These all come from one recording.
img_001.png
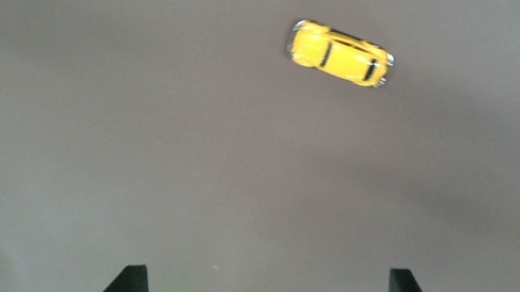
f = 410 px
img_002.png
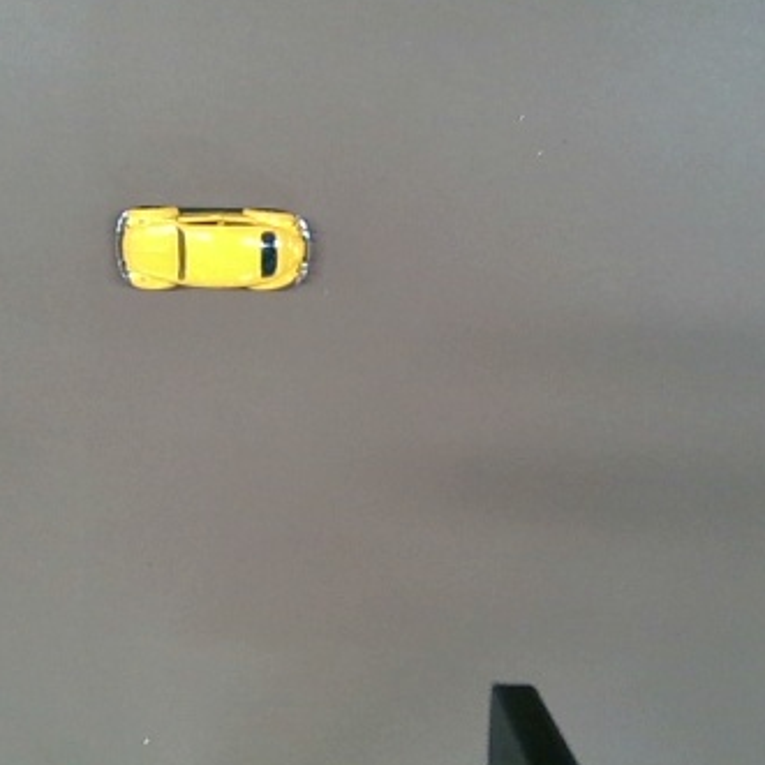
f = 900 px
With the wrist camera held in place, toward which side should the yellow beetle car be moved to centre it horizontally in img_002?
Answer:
right
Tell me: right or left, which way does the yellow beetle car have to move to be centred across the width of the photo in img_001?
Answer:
left
